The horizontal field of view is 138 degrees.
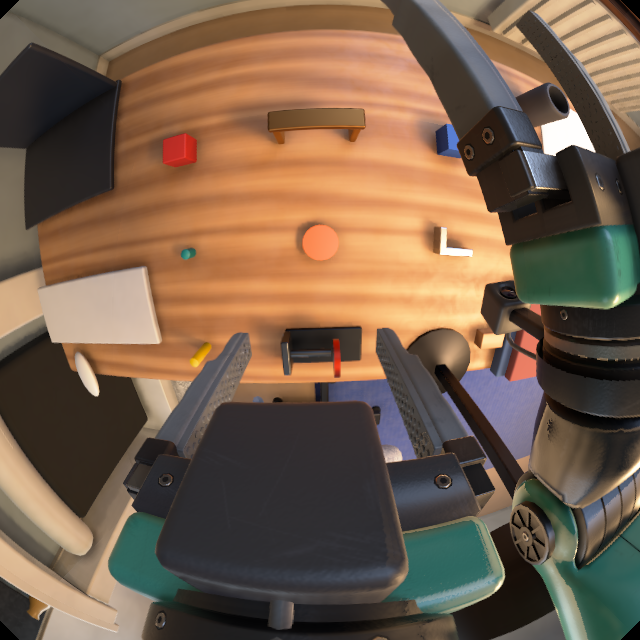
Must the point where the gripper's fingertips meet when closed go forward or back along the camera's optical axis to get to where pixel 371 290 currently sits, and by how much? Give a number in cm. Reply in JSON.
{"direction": "forward", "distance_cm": 22.5}

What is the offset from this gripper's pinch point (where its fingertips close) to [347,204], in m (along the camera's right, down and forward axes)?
(0.043, -0.177, 0.180)

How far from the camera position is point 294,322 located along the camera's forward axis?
0.411 m

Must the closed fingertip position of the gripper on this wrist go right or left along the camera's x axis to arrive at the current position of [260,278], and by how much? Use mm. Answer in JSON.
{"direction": "left", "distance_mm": 84}

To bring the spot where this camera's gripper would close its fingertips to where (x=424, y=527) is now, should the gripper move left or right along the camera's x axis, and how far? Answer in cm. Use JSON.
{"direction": "right", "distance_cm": 2.6}

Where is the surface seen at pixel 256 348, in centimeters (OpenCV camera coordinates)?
(-10.5, 4.7, 42.7)

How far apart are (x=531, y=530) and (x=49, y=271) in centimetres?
79.0

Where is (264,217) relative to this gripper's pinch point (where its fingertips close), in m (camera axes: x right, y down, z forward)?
(-0.075, -0.161, 0.186)

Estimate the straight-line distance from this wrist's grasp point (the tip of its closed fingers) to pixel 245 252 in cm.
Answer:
25.6

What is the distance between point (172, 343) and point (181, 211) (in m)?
0.229

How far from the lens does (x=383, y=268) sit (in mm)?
381

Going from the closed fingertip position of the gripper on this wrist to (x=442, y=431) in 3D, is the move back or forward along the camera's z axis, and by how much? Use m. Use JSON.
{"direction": "back", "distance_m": 0.091}

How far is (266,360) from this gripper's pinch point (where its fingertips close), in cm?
28.5

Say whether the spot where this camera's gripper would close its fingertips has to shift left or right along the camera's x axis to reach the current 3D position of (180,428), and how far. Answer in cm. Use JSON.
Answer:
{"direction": "left", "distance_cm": 4.6}

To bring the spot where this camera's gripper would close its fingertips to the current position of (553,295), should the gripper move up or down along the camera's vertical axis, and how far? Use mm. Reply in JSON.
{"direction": "up", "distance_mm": 21}

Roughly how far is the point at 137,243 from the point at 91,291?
149mm

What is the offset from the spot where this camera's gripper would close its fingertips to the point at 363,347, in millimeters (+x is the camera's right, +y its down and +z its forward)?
(76, 31, 259)

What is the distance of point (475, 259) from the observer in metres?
0.374

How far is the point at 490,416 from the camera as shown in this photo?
144.1 cm

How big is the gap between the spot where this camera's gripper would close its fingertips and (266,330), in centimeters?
26.0
